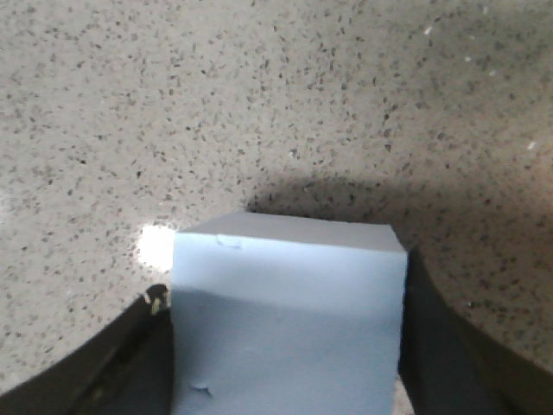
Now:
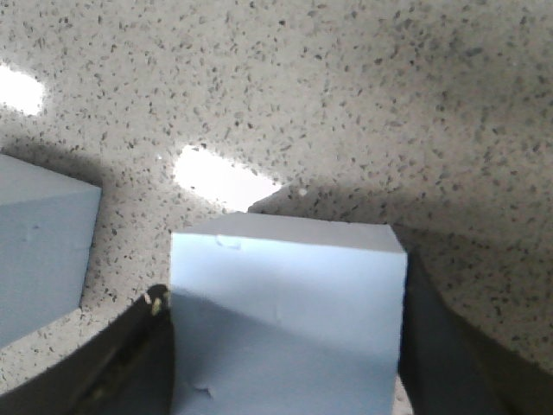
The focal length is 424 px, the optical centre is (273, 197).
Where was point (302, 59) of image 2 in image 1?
[43, 277]
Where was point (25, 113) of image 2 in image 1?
out of view
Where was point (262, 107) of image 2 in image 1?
[20, 321]
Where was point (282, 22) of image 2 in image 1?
[22, 250]
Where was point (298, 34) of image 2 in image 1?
[36, 258]
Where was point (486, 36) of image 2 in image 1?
hidden
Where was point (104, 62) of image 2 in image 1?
out of view
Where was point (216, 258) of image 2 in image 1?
moved
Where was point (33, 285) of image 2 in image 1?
out of view
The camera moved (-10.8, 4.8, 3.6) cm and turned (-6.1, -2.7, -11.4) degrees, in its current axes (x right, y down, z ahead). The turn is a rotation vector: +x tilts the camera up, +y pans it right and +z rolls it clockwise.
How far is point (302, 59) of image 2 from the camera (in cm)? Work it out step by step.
Same point in image 1: (43, 277)
Lens distortion: small
Without the rotation = (43, 277) rotated by (6.1, 2.7, 11.4) degrees = (64, 187)
Shift in x = 64 - 302 = -238 px
Pixels from centre = 64 - 273 = -209 px
Depth = (focal length * move right - pixels from centre * move ahead) / shift = (424 * (-10.8) - (-209) * 3.6) / (-238) = (-4579.2 - (-752.4)) / (-238) = -3826.8 / (-238) = 16.1 cm
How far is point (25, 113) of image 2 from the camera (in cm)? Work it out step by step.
Same point in image 1: out of view, so can't triangulate
Estimated depth ~ 19.5 cm
